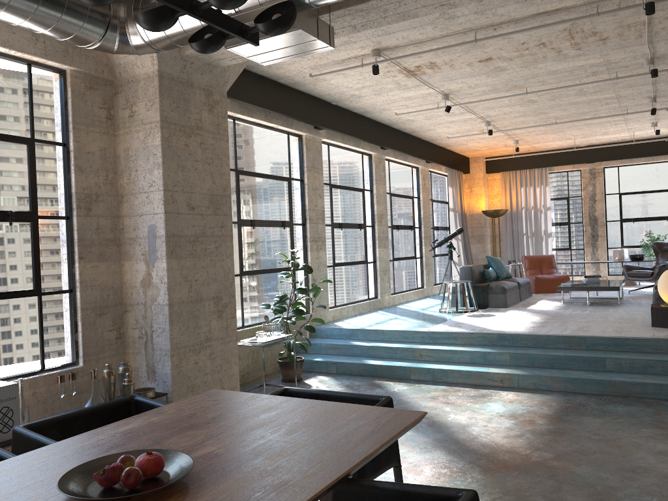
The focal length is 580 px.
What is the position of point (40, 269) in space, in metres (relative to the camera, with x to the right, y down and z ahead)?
(-2.39, 0.15, 4.70)

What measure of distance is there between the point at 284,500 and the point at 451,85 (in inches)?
274

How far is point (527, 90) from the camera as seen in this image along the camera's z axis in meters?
8.23

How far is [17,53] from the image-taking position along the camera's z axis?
4.50 metres

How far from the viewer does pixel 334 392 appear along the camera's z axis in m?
3.19

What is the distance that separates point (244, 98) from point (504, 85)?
364 centimetres

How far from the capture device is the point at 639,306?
28.8ft

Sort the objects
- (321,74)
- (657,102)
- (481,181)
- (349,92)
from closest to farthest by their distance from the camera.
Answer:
(321,74) < (349,92) < (657,102) < (481,181)

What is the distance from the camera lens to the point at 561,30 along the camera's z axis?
5932 millimetres

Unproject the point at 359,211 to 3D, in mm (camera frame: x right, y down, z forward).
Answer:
(421, -661, 9687)

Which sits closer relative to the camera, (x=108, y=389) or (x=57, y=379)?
(x=57, y=379)

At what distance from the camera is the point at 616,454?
4.05m

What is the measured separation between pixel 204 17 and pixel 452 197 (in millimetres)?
11458

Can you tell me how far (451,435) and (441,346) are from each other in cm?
239

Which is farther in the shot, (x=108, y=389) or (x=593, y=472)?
(x=108, y=389)

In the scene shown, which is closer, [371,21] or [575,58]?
[371,21]

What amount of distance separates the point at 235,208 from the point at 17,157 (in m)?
2.68

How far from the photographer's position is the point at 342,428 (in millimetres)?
2463

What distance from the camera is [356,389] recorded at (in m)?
6.25

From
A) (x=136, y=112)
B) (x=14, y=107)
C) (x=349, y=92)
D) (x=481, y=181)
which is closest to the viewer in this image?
(x=14, y=107)

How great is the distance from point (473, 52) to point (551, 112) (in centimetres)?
386

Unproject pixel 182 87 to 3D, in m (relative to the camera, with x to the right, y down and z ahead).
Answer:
(-1.38, -1.49, 5.29)

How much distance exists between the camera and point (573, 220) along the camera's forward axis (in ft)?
45.3
